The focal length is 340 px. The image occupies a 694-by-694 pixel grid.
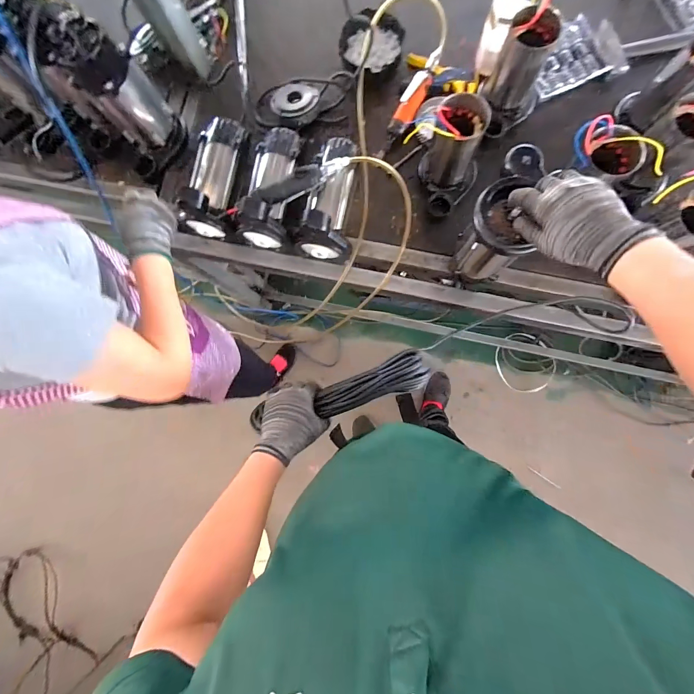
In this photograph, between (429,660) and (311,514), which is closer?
(429,660)

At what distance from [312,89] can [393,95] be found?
197 mm

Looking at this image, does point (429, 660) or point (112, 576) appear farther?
point (112, 576)

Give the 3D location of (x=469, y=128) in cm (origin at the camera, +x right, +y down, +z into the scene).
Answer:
(22.8, -40.8, 63.7)

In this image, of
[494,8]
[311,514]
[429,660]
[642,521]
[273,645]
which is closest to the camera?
[429,660]

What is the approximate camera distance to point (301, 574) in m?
0.299

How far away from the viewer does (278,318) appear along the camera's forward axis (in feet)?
5.028

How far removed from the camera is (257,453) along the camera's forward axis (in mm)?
547

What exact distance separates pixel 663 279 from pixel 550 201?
153 mm

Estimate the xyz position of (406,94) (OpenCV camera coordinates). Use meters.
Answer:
(0.129, -0.545, 0.738)

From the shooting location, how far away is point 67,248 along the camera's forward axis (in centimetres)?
47.9

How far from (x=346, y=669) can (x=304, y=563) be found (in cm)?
10.9

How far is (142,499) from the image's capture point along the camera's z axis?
164.8cm

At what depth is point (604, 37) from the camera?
74.7 cm

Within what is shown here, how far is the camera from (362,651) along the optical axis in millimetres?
216

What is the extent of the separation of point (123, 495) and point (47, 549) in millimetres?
332

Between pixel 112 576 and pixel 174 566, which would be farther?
pixel 112 576

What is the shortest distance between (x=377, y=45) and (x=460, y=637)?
104.1cm

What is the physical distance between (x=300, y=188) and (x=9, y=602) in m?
2.154

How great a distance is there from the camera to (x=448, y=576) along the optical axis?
255 millimetres

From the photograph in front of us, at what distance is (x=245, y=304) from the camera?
4.826ft

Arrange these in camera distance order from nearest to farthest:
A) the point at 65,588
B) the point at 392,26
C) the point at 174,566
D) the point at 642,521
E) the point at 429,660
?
1. the point at 429,660
2. the point at 174,566
3. the point at 392,26
4. the point at 642,521
5. the point at 65,588

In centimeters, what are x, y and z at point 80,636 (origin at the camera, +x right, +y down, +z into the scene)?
(-111.0, 121.0, 142.5)
